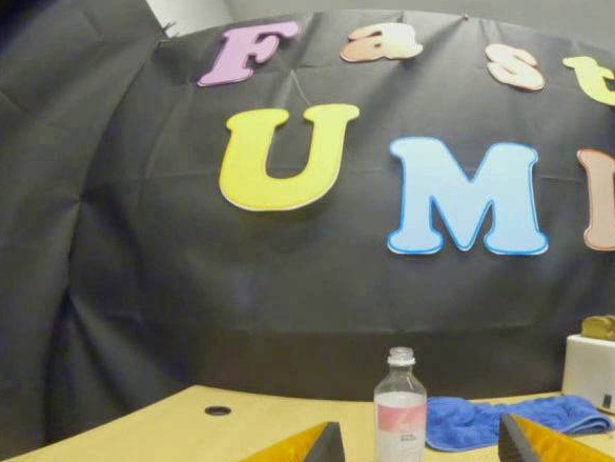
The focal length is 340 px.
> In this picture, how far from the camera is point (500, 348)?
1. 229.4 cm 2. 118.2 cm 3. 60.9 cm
3.
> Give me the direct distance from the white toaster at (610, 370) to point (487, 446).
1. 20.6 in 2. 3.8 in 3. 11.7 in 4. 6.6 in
3.
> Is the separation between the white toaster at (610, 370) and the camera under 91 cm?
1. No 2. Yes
2.
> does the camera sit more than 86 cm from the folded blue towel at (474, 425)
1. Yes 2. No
2.
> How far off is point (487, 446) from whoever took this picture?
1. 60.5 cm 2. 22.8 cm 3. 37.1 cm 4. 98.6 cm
3.
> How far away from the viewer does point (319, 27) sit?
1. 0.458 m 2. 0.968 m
2.
